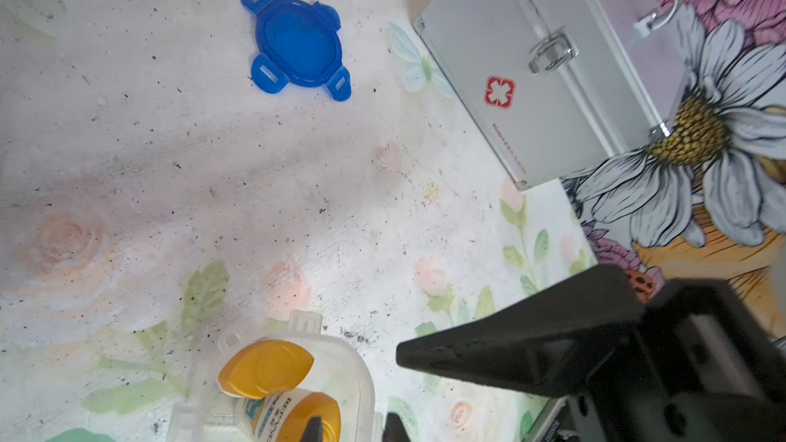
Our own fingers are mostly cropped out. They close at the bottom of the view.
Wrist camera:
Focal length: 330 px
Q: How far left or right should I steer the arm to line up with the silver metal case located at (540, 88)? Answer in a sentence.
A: In the left-right direction, the silver metal case is displaced from the claw by 20.3 cm to the right.
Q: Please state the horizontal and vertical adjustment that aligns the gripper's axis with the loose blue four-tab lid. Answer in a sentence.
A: The horizontal and vertical correction to target the loose blue four-tab lid is 6.0 cm to the left and 10.7 cm up.
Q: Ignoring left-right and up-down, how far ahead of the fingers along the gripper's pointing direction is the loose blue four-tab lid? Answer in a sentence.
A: In the gripper's forward direction, the gap from the tips to the loose blue four-tab lid measures 31.5 cm.
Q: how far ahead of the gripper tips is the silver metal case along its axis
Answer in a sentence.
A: The forward offset of the silver metal case from the gripper's fingertips along the tool axis is 33.9 cm.
